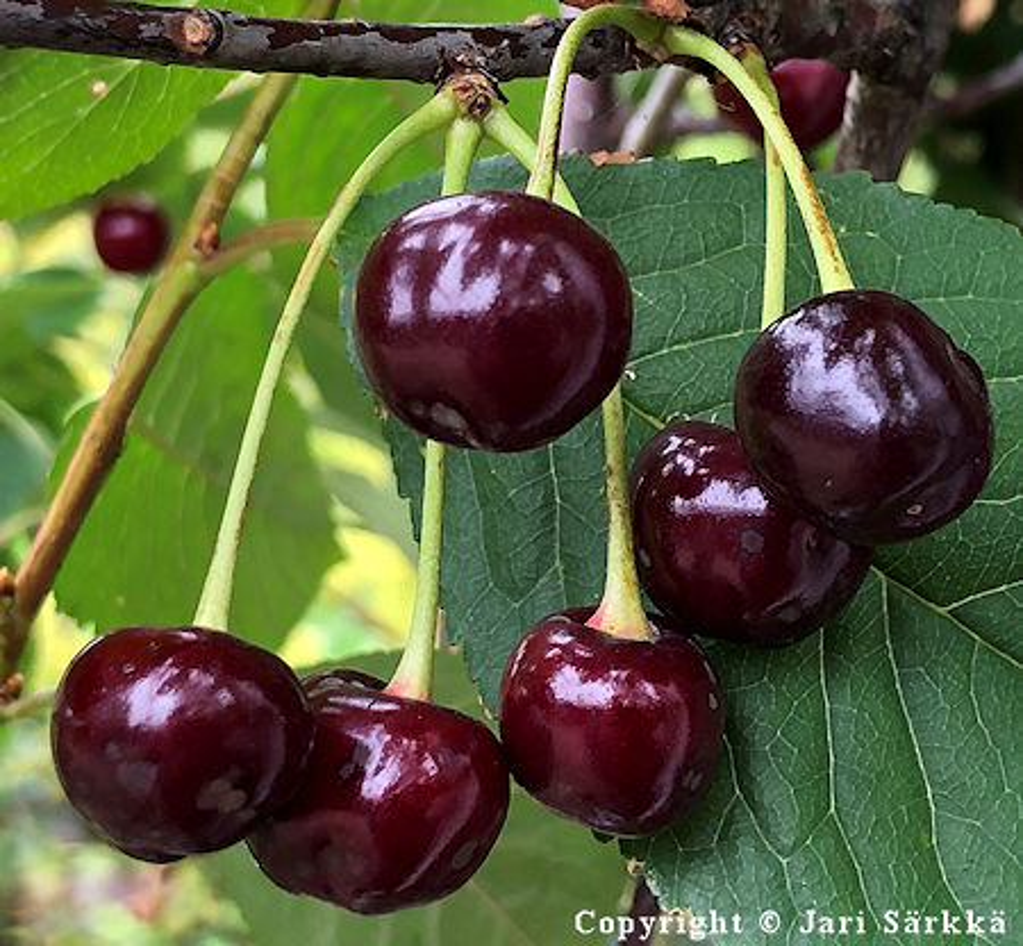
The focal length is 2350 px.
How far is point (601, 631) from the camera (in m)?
0.180
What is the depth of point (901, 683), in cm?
19.8
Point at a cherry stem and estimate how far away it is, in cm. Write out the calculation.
Location: (433, 480)
Edges: (414, 699), (460, 117)
Size in pixels = √((460 − 414)² + (699 − 117)²) = 584 px
Actual size ≈ 4.6 cm
Distance from the camera = focal length × actual size ÷ size in pixels = 2350 × 4.6 ÷ 584 = 18.5 cm
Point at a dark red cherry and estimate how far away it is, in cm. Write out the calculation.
Location: (492, 319)
Edges: (355, 308), (630, 330)
Size in pixels = √((630 − 355)² + (330 − 308)²) = 276 px
Actual size ≈ 1.9 cm
Distance from the camera = focal length × actual size ÷ size in pixels = 2350 × 1.9 ÷ 276 = 16.2 cm
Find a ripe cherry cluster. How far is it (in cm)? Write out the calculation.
Location: (571, 683)
Edges: (121, 847), (926, 321)
Size in pixels = √((926 − 121)² + (847 − 321)²) = 962 px
Actual size ≈ 7.0 cm
Distance from the camera = focal length × actual size ÷ size in pixels = 2350 × 7.0 ÷ 962 = 17.1 cm
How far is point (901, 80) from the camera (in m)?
0.245
